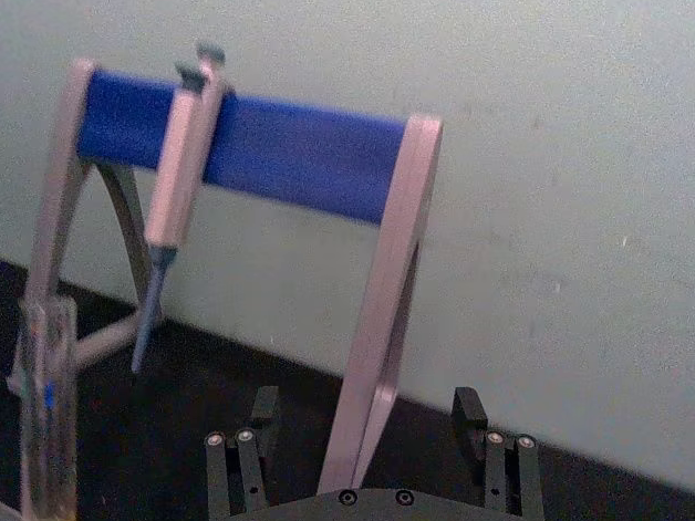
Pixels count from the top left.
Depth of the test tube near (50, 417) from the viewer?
Roughly 6.5 inches.

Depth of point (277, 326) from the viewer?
Roughly 18.9 inches.

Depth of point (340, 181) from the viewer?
Roughly 11.2 inches.

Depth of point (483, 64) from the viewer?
Roughly 13.7 inches.

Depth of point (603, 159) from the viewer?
Roughly 13.3 inches.

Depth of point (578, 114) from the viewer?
Roughly 13.2 inches.

